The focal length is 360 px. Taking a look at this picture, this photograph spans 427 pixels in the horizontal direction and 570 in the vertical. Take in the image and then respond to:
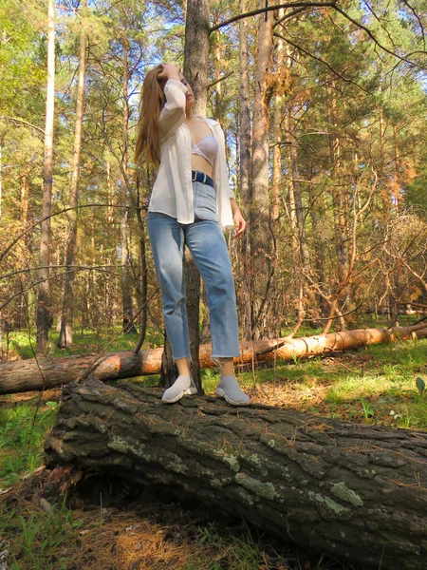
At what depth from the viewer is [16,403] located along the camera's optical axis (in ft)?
15.7

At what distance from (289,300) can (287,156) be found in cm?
1132

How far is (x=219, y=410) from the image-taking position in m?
2.07

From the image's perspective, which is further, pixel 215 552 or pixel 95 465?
pixel 95 465

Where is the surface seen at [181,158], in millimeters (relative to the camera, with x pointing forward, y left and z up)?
(2295, 202, 804)

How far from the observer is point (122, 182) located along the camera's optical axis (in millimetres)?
5074

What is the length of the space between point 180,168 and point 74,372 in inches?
143

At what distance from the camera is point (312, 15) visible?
31.2 ft

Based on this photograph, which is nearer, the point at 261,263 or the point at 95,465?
the point at 95,465

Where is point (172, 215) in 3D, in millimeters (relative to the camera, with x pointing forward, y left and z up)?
(2316, 265, 447)

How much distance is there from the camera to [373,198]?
26.6 feet

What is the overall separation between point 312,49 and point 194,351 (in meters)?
9.86

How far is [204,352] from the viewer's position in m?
5.39

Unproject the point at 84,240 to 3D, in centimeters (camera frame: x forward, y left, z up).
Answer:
(1387, 493, 169)

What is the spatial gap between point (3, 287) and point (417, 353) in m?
6.82

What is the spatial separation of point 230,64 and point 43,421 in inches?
638

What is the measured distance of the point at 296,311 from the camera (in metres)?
5.76

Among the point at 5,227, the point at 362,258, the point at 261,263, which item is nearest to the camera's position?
the point at 261,263

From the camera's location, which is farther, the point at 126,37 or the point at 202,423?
the point at 126,37

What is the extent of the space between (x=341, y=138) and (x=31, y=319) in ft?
38.0

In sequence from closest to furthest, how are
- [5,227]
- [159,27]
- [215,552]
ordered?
[215,552], [5,227], [159,27]

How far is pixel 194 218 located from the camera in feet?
7.54

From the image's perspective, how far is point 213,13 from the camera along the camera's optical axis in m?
13.1
